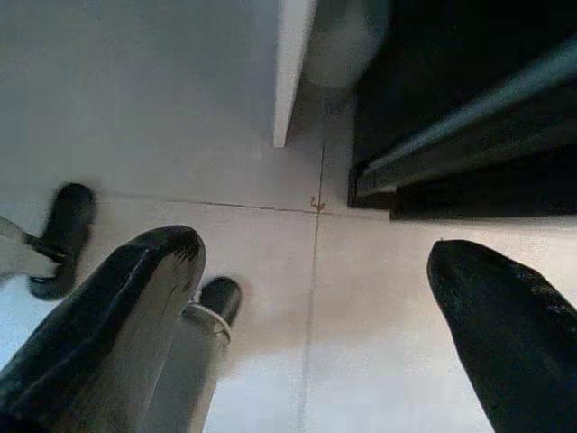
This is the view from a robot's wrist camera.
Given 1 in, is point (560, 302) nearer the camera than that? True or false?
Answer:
False
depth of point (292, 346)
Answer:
About 60.6 cm
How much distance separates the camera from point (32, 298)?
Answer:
About 59.9 cm
